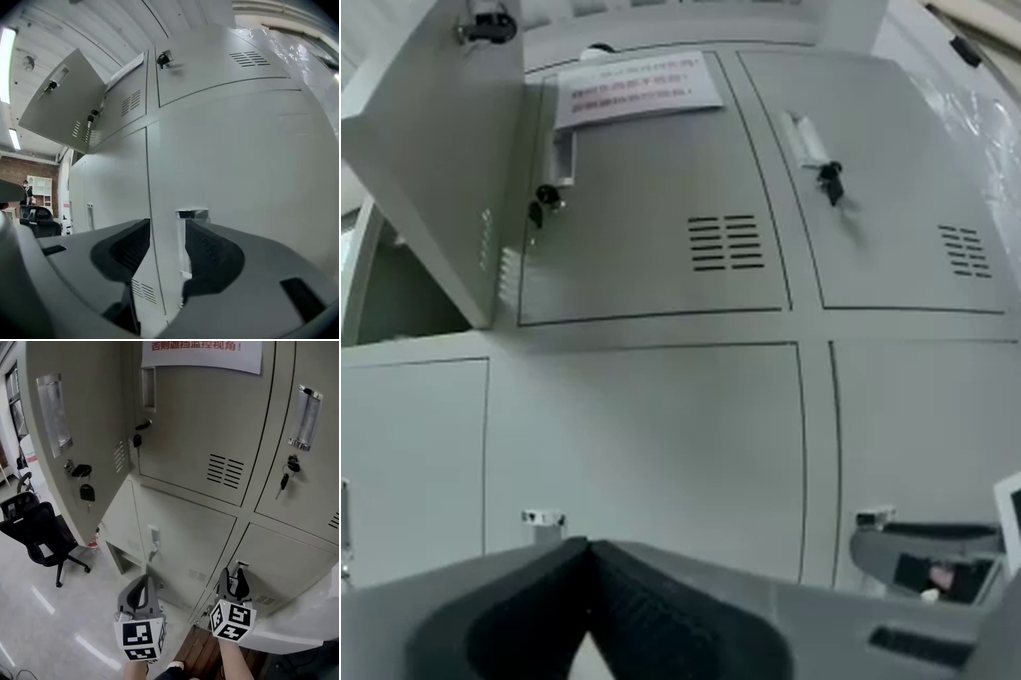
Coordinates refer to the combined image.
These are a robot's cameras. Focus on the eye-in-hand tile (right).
Operator: Which lies at a shorter distance from the camera: pixel <468, 177> or the open door at <437, 157>?
(a) pixel <468, 177>
(b) the open door at <437, 157>
Robot: b
Operator: For this photo, is pixel <767, 303> or pixel <587, 554> closer to the camera?
(a) pixel <587, 554>
(b) pixel <767, 303>
Robot: a
Operator: checking depth order, pixel <721, 532> or pixel <600, 293> nearer the camera?
(a) pixel <721, 532>
(b) pixel <600, 293>
Robot: a
Operator: In three-dimensional space, how far apart are the open door at <437, 157> and pixel <769, 417>?
(a) 50.0 cm
(b) 30.1 cm
Robot: b
